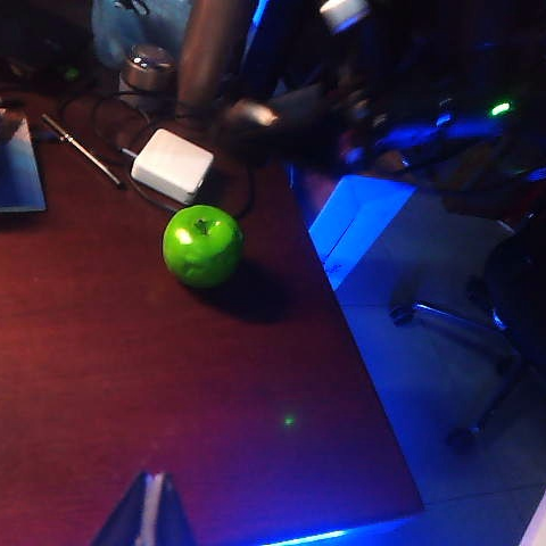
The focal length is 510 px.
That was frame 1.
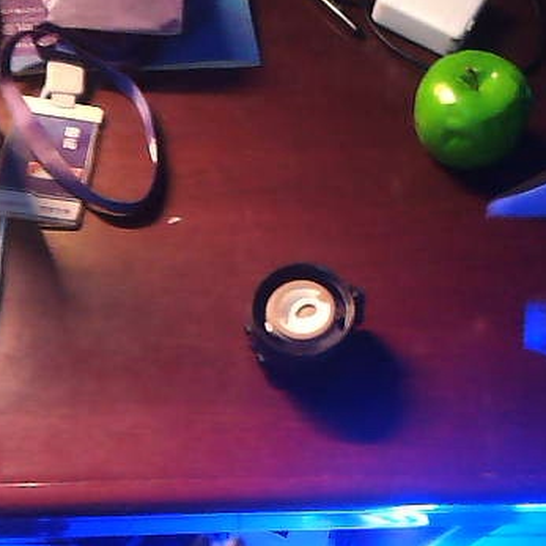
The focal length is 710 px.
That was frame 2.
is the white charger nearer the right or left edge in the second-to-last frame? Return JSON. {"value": "left"}
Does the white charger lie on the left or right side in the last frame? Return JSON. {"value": "right"}
